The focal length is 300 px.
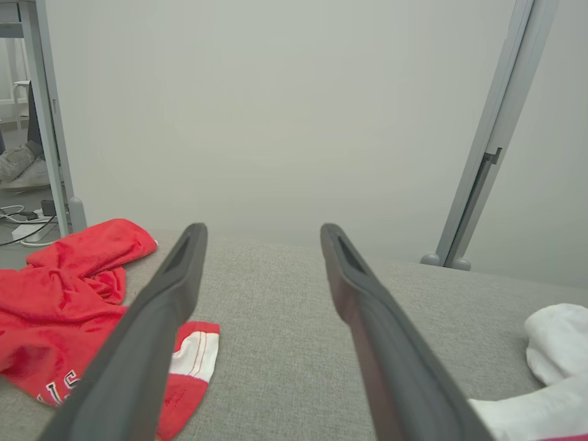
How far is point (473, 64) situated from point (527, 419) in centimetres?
58.8

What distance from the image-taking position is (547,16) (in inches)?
20.63

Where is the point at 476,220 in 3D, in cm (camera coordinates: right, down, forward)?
(40.5, -0.1, 69.1)

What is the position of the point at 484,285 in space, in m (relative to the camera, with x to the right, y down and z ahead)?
(0.252, 0.086, 0.414)

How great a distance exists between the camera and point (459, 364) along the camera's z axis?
270 millimetres

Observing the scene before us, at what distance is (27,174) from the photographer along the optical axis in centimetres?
126.6

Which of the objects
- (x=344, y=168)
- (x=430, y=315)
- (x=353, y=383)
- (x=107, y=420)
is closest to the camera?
(x=107, y=420)

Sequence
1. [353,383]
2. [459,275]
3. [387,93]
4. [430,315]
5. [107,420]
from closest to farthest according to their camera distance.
1. [107,420]
2. [353,383]
3. [430,315]
4. [459,275]
5. [387,93]

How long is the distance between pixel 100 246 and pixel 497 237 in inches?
30.57

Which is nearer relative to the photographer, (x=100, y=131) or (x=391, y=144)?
(x=391, y=144)

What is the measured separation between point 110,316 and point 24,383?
0.076 metres

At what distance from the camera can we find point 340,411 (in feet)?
0.721

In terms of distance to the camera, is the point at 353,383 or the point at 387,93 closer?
the point at 353,383

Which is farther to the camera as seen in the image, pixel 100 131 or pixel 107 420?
pixel 100 131

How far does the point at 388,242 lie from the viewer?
73.7cm

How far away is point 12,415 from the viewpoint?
0.614 ft

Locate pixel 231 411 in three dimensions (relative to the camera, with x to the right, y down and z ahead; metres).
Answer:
(-0.044, 0.136, 0.211)

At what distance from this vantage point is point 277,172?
700 mm

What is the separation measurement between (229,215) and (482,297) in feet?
1.844

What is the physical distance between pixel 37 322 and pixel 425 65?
0.701 metres

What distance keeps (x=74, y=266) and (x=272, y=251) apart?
0.244 meters

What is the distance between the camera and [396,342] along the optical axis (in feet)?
0.219

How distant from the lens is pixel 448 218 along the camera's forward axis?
2.291 ft
